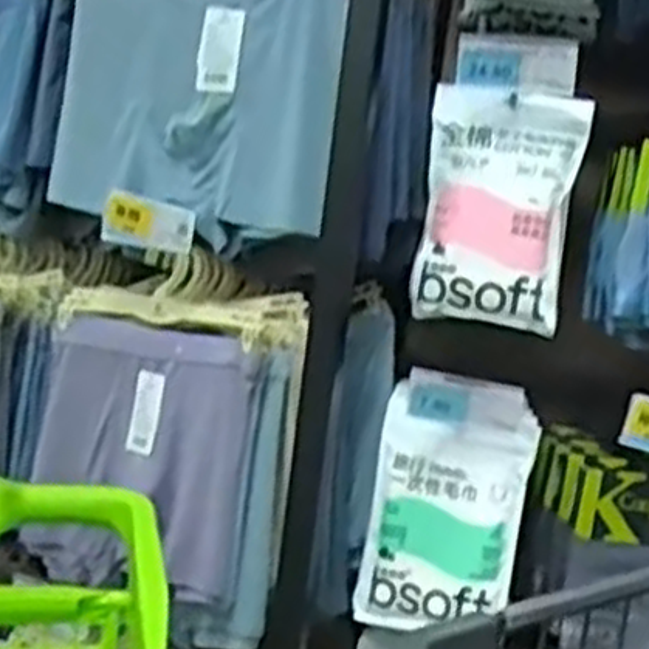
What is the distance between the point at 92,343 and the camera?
3.987 ft

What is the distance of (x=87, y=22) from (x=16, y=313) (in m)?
0.342

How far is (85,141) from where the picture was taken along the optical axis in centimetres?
120.0

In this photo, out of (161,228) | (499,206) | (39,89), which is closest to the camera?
(499,206)

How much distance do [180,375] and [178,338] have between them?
0.044m

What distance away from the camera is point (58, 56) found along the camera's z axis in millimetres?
1317

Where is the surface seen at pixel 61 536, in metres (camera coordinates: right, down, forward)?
(-0.287, 0.232, 1.169)

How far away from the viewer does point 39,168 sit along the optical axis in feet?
4.417

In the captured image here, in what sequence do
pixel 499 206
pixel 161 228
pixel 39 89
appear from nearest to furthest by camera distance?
1. pixel 499 206
2. pixel 161 228
3. pixel 39 89

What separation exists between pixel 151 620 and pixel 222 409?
0.889 feet

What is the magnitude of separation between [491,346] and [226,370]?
0.387m

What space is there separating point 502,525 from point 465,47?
438mm

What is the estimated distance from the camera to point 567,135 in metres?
1.013

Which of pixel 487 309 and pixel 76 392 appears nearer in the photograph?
pixel 487 309

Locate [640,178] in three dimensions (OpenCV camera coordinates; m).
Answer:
(0.303, -0.139, 1.033)

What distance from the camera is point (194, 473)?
3.509 ft

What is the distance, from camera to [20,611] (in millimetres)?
850

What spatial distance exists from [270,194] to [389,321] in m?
0.238

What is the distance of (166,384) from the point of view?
109.8cm

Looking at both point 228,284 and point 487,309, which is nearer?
point 487,309

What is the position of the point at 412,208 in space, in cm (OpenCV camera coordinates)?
(9.7, -12.7, 118.9)

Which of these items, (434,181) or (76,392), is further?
(76,392)

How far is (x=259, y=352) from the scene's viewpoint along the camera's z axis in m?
1.059
